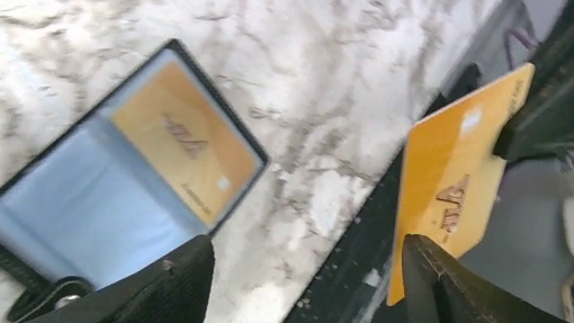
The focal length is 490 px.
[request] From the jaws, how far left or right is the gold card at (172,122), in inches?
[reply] 3.3 inches to the left
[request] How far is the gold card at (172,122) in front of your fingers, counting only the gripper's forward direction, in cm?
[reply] 13.0 centimetres
